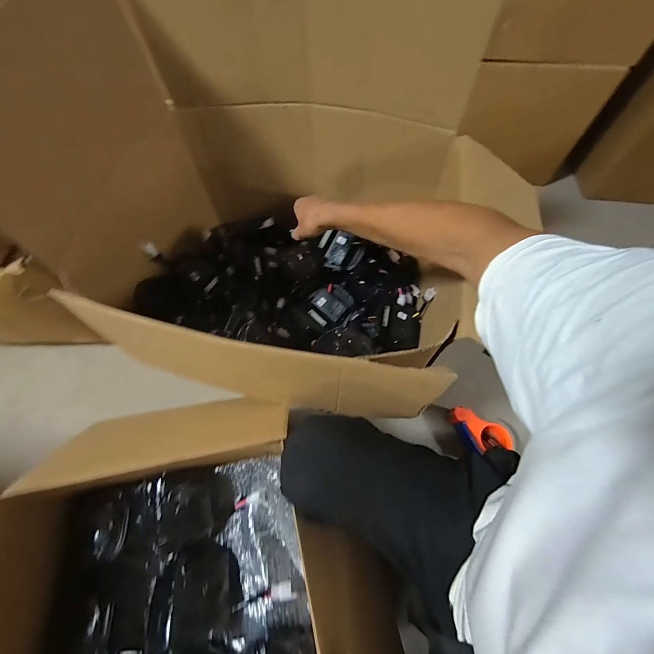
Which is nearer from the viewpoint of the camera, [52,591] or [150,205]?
[52,591]

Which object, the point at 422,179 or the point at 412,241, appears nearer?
the point at 412,241

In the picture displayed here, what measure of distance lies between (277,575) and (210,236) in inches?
31.61

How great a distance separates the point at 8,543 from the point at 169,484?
22.3cm

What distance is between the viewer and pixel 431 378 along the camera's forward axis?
393 millimetres

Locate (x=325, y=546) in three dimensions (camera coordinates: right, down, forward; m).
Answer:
(-0.002, 0.302, 0.424)

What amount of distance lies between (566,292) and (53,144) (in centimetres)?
68.6

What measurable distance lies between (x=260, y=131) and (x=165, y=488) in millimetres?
760

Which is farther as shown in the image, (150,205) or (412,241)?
(150,205)

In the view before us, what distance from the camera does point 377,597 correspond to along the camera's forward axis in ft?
1.540

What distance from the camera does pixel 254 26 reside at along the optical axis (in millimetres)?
545

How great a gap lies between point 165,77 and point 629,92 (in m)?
1.407

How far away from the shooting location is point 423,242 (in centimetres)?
39.1

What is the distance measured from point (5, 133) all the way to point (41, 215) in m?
0.103

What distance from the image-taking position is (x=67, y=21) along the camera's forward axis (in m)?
0.475

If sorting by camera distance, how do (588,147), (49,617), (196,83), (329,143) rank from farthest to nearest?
(588,147)
(329,143)
(196,83)
(49,617)

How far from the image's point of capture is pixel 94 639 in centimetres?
43.8

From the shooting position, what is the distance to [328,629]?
1.223ft

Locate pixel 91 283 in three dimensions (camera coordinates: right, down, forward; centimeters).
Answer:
(-42.4, -7.8, 55.3)

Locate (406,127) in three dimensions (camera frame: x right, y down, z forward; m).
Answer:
(0.167, -0.419, 0.646)

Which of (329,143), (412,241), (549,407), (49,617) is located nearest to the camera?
(549,407)

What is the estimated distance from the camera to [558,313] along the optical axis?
0.204 m

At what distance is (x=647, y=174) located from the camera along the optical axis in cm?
118.9
